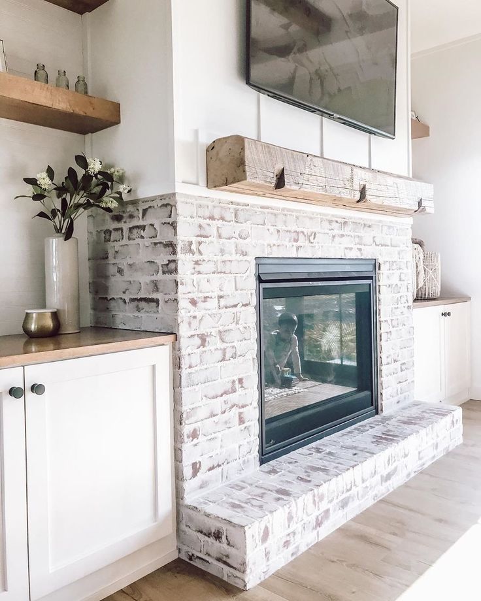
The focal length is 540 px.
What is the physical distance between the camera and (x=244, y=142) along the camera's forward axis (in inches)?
73.5

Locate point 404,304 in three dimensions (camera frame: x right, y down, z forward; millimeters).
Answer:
(970, 21, 3176)

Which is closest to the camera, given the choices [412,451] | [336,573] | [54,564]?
[54,564]

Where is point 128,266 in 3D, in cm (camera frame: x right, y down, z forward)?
(-44, -13, 209)

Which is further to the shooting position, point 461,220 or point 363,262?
point 461,220

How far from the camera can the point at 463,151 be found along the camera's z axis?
4051 millimetres

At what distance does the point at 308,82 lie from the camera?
92.0 inches

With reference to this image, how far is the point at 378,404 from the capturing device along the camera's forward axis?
2961 mm

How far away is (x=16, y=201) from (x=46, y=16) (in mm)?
756

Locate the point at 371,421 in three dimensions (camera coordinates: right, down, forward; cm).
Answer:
(69, 64, 284)

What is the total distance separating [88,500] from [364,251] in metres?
1.87

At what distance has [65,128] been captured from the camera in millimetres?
2131

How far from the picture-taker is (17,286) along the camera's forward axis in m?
2.03

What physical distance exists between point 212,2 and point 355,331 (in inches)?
69.6

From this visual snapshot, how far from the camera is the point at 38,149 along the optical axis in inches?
82.5

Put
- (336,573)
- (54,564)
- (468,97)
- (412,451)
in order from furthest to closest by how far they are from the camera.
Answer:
1. (468,97)
2. (412,451)
3. (336,573)
4. (54,564)

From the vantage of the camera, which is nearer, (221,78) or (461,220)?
(221,78)

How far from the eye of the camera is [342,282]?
8.82 feet

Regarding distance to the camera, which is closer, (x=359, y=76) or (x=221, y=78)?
(x=221, y=78)

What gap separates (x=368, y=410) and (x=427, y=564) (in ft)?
3.55

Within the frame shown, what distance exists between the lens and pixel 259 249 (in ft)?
7.20

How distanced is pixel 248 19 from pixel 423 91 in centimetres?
267

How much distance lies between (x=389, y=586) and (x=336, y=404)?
42.2 inches
